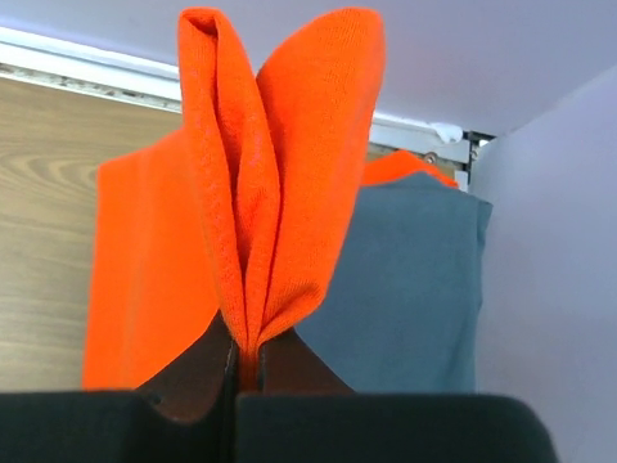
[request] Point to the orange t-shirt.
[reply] column 275, row 169
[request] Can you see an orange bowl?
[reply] No
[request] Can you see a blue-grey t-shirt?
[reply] Yes
